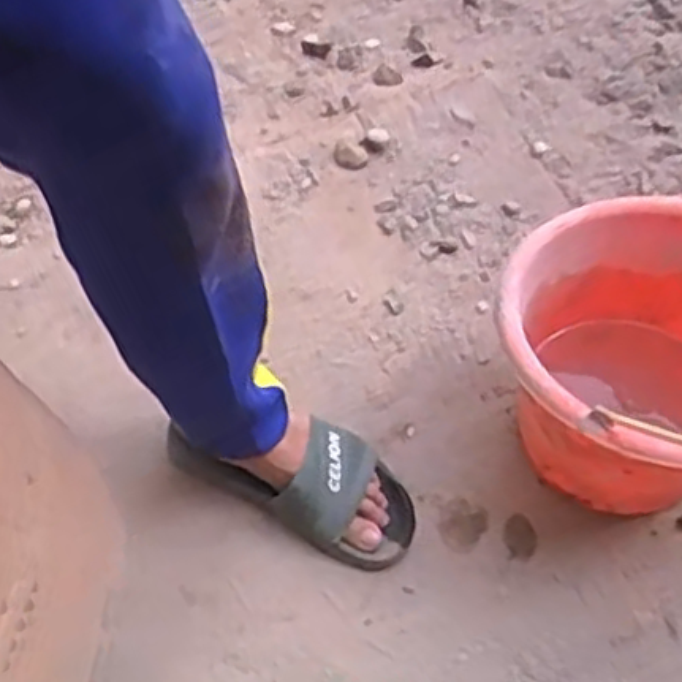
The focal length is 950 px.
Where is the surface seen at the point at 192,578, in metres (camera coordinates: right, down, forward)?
(-0.146, 0.234, 0.902)

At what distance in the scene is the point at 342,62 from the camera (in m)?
1.325

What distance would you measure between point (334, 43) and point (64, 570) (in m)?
0.905

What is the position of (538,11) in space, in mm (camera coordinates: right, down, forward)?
(256, -431, 1379)

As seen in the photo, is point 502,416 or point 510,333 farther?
point 502,416

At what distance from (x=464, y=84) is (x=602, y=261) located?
1.239 feet

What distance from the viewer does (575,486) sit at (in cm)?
93.2

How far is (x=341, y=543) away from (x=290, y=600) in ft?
0.243

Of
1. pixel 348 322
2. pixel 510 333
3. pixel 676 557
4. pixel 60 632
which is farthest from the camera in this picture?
pixel 348 322

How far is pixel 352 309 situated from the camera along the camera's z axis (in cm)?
108.1

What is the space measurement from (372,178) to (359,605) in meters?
0.539

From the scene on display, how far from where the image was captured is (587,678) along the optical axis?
872mm

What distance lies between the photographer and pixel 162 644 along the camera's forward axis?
86.2 centimetres

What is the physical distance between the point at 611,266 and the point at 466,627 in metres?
0.395

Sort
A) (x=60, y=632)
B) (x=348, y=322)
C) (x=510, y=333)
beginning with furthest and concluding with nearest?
(x=348, y=322) > (x=510, y=333) > (x=60, y=632)

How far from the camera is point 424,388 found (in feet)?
3.385

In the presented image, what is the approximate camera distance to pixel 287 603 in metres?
0.897

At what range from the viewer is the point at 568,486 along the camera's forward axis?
0.942 metres

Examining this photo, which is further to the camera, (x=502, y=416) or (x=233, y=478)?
(x=502, y=416)

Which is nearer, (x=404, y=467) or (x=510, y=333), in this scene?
(x=510, y=333)

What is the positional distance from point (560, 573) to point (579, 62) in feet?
2.318

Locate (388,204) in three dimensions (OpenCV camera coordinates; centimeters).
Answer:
(5.2, -15.7, 117.8)

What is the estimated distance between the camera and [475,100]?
128.0cm
